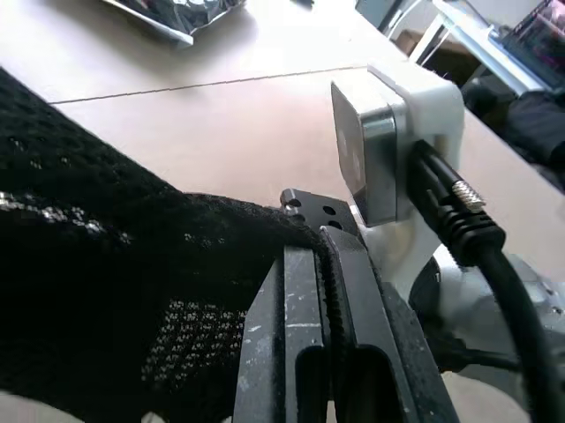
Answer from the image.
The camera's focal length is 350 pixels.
Does the camera see the surface at x=544, y=350 at a greater distance than the surface at x=187, y=127? (Y/N)

N.

what is distance of the surface at x=53, y=83 to the camera
A rough figure will do.

Around 234 mm.

Give the depth of the surface at x=338, y=106 relative to the camera. A rough figure will do.

Around 117 mm.

How far does the surface at x=279, y=266 lie from the point of view of this shot? A rough figure will do.

Around 81 mm.

Estimate the camera's range to the surface at x=409, y=251. A rough figure will do.

Around 130 mm.

i need the depth for the surface at x=214, y=354
A rough figure will do.

Around 96 mm.

Work out how far the surface at x=279, y=266 is from the surface at x=338, y=106. A rough figure will do.

Around 63 mm.

Please determine how far apart the surface at x=187, y=127 and the surface at x=409, y=251 are. A rough figure will do.

Around 191 mm.

